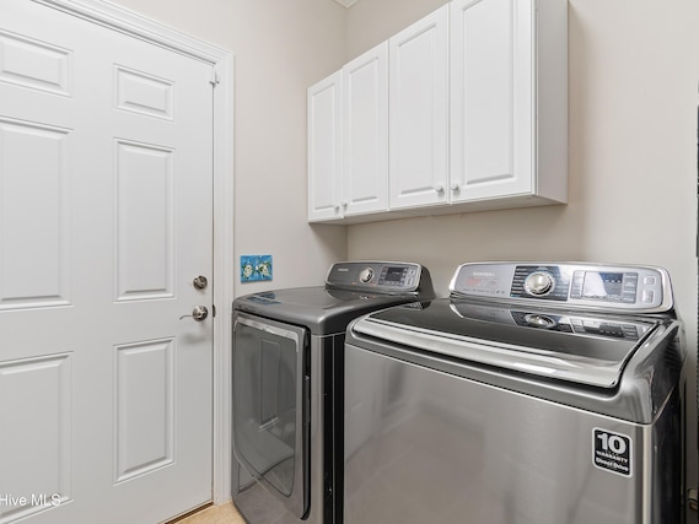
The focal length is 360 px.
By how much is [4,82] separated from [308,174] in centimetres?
132

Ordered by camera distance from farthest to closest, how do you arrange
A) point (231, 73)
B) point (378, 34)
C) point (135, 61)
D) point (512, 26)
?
point (378, 34), point (231, 73), point (135, 61), point (512, 26)

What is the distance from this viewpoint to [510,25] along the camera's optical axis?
4.15 feet

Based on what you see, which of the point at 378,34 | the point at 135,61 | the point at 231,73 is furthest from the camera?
the point at 378,34

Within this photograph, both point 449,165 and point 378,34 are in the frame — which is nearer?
point 449,165

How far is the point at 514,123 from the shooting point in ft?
4.16

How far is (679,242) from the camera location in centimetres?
121

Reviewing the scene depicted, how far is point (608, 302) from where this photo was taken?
1165 mm

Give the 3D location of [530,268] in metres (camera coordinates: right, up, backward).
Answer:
(0.68, -0.02, -1.38)

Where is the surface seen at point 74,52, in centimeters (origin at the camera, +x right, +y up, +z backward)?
(-108, 82, -139)

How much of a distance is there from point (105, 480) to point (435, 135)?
6.42 ft

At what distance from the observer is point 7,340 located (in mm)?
1260

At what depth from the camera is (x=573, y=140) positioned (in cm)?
144

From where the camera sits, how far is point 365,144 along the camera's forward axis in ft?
5.82

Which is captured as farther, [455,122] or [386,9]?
[386,9]

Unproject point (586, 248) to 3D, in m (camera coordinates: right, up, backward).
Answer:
(0.91, 0.05, -1.41)

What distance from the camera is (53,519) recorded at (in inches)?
53.1

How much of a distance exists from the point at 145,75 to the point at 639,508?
2097 mm

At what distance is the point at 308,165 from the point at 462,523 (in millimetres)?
1804

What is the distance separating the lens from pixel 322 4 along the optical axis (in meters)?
2.24

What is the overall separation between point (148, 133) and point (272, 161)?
623 mm

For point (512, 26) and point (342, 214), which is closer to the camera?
point (512, 26)

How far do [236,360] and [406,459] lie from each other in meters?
1.04
